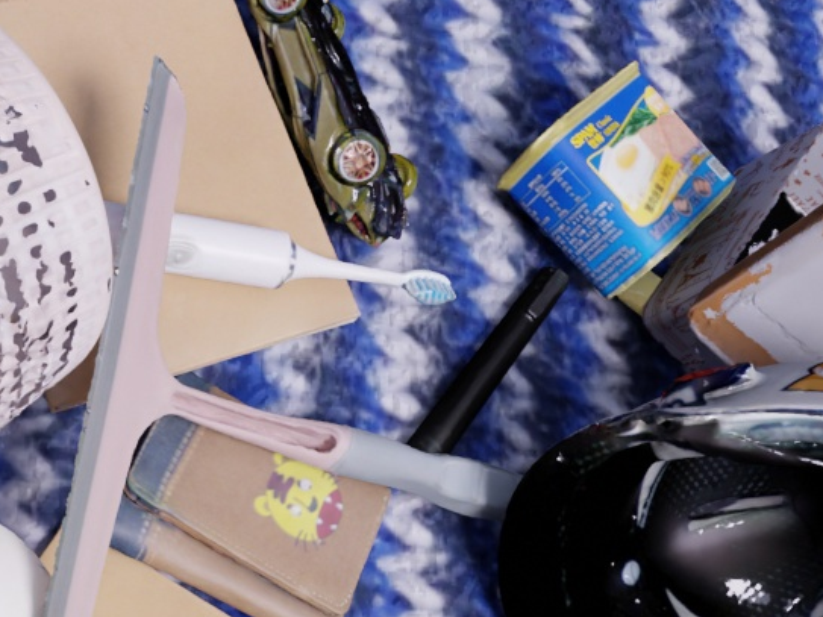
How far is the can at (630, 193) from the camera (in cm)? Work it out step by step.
Endpoints: (554, 243), (681, 119)
Actual span ≈ 9.0 cm
Span in the image = √((681 - 554)² + (243 - 119)²) = 177 px
Focal length ≈ 1390 px
Depth = focal length · actual span / span in the image = 1390 · 9.0 / 177 = 70.7 cm
